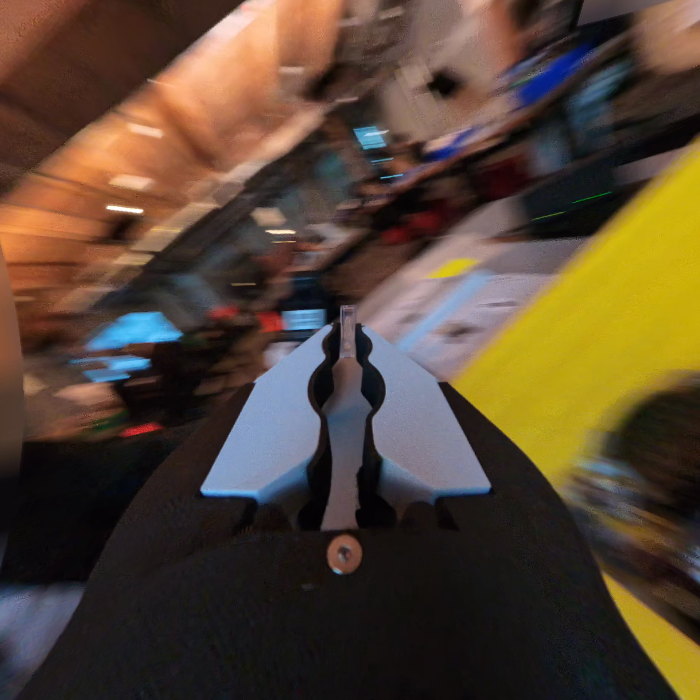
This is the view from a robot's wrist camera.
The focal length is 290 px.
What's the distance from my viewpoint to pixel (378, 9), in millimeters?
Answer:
3937 mm
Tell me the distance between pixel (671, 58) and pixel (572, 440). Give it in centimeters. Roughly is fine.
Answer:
30 cm
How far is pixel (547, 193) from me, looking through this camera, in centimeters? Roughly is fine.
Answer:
42 cm
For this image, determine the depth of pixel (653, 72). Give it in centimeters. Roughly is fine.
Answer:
307 cm
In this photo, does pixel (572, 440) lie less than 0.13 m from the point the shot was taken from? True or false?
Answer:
False
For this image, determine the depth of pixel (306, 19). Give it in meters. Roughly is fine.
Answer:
3.70 m
